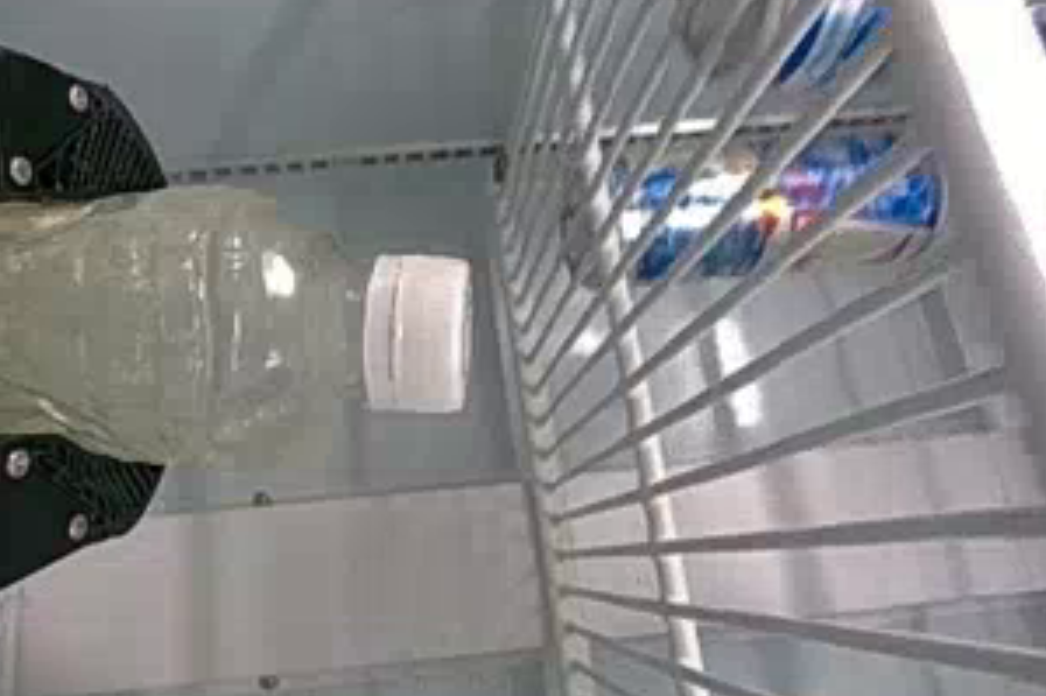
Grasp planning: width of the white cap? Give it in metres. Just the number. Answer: 0.019
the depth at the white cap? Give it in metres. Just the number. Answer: 0.138
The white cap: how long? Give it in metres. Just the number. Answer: 0.029
